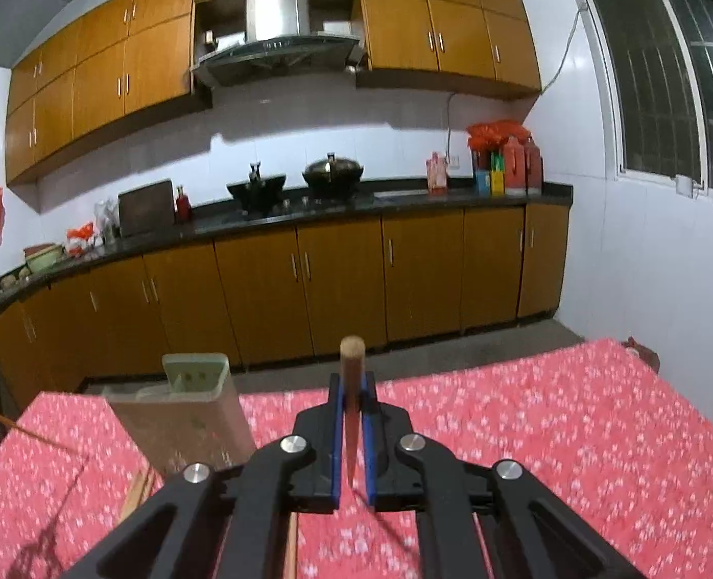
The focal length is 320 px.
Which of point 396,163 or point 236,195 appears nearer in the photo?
point 236,195

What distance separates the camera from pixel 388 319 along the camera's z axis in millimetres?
1574

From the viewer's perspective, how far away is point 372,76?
4.746 ft

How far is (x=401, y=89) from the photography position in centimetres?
169.3

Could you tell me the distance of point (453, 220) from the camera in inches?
56.72

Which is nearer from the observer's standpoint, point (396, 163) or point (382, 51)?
point (382, 51)

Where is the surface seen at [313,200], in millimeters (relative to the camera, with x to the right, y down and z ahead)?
(-219, -457, 1556)

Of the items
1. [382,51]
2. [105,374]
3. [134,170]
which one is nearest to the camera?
[382,51]

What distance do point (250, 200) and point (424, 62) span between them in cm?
118.7

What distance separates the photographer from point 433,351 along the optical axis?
1.619 m

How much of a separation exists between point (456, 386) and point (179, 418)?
0.368 metres

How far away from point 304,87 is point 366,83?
0.376 m

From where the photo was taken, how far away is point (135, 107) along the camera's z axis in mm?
1140

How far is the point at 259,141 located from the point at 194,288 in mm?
960

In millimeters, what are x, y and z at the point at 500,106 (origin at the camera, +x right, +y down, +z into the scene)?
(1026, -1323, 1801)

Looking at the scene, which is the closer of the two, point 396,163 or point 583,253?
point 583,253

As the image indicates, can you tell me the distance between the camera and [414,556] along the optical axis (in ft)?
0.655

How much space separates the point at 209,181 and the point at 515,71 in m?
1.997

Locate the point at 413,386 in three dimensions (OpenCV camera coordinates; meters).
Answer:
(0.084, 0.142, 0.442)

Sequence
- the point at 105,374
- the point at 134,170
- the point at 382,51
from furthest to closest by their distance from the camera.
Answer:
1. the point at 134,170
2. the point at 105,374
3. the point at 382,51

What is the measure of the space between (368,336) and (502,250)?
33.36 inches

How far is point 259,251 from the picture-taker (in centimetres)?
134.0

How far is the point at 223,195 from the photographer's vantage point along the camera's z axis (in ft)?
5.701
